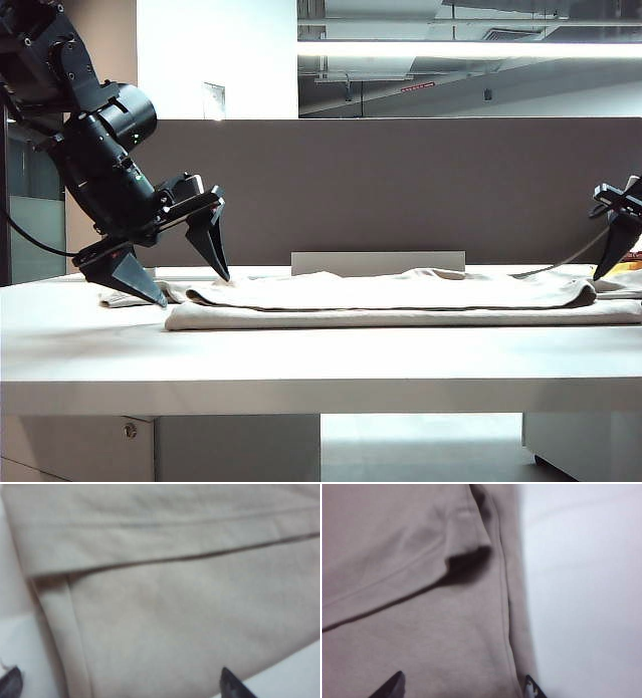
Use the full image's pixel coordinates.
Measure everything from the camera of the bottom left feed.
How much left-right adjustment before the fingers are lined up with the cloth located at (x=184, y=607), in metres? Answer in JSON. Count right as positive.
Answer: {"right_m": 0.034}
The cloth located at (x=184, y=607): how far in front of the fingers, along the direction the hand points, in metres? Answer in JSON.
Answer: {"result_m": 0.063}
